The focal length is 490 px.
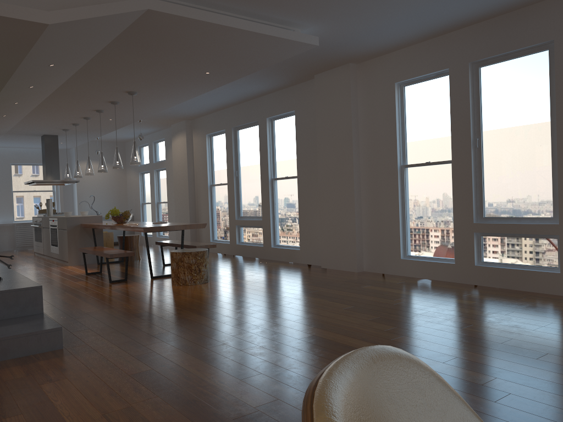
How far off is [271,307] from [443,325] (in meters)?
1.53

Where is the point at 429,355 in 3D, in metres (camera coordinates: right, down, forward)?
(0.89, 0.87, 2.94)

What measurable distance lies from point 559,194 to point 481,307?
4.35ft

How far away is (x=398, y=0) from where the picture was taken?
4.34 m

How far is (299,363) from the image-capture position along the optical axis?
9.45 ft

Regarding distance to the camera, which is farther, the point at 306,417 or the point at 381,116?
the point at 381,116

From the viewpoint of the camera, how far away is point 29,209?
40.6 ft

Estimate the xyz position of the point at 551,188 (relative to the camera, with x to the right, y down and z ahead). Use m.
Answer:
(2.53, -0.21, 4.56)

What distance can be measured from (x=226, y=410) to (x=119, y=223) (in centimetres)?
603

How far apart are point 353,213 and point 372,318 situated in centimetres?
259

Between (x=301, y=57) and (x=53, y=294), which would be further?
(x=301, y=57)

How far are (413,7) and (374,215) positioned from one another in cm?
259

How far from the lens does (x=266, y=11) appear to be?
4.46 metres

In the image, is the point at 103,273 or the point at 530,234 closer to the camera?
the point at 530,234

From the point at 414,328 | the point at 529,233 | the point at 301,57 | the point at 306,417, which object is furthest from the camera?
the point at 301,57

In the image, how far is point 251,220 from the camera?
8.47 meters

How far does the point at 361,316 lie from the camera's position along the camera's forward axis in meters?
3.97

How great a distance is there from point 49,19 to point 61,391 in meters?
2.49

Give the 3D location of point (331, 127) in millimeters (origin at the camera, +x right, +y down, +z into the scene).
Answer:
(673, -1127, 6598)

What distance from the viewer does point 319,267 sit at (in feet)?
22.6

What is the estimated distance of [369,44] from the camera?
5.54m

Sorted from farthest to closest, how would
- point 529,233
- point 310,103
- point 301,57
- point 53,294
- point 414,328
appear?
1. point 310,103
2. point 301,57
3. point 53,294
4. point 529,233
5. point 414,328

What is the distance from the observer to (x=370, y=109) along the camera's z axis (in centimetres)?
619
